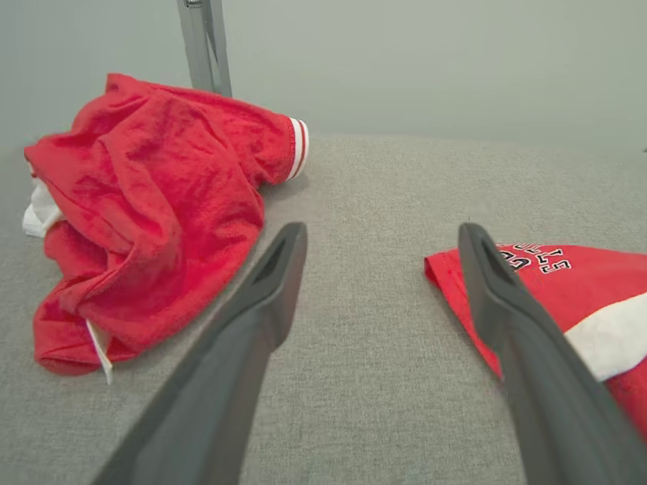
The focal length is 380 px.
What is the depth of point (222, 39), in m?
0.61
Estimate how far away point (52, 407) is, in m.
0.19
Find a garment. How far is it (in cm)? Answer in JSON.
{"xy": [148, 177], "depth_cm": 21.7}
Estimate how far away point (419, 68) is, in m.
0.67
